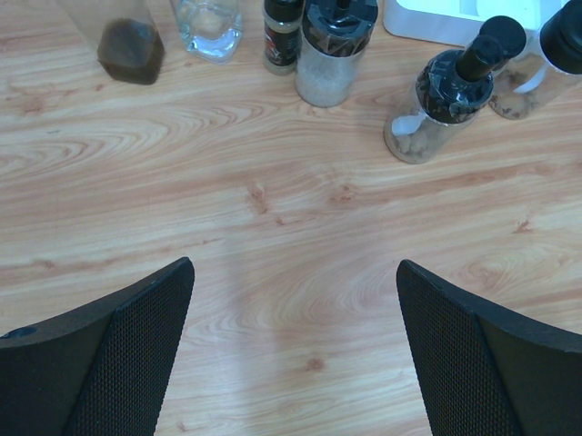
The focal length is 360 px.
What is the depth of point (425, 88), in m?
0.29
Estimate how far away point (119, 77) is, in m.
0.37
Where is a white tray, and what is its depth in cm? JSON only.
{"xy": [447, 22], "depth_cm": 38.3}
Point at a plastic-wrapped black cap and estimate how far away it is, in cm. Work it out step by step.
Location: (338, 26)
Edges: (303, 28), (372, 28)
Apparent span = 372 - 303 = 69 px
Physical span: about 5.7 cm
Depth = focal length * physical span / apparent span = 360 * 5.7 / 69 = 29.7 cm
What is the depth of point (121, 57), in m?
0.34
